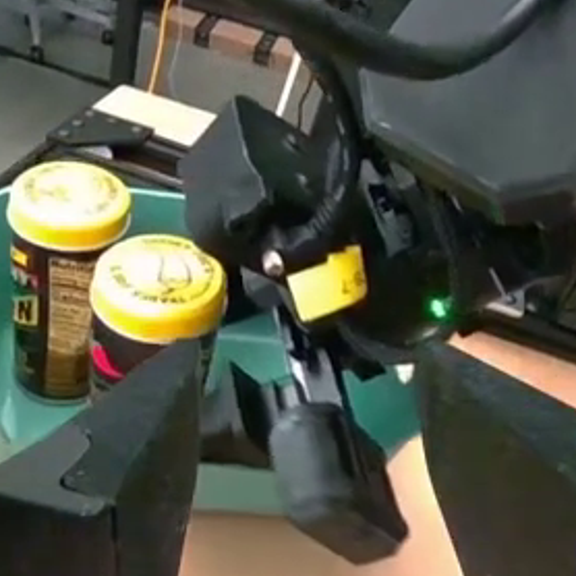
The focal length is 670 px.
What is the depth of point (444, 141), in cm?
15.7
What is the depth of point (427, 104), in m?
0.159
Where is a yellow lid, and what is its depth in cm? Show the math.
Pixel: (67, 212)
Edges: (9, 206), (129, 206)
Size in the image = 129 - 9 = 120 px
Real size ≈ 4.8 cm
Distance from the camera = focal length × real size / size in the image = 670 × 4.8 / 120 = 26.8 cm
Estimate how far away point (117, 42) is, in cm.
205.5
